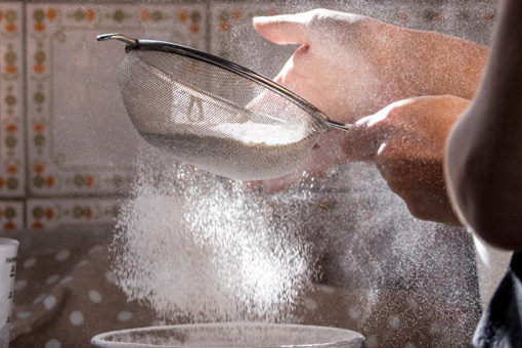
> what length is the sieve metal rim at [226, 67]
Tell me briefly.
I make the sieve metal rim at [226, 67] about 21.5 cm.
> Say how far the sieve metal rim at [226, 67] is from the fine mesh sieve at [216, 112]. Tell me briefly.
I get 4.0 cm.
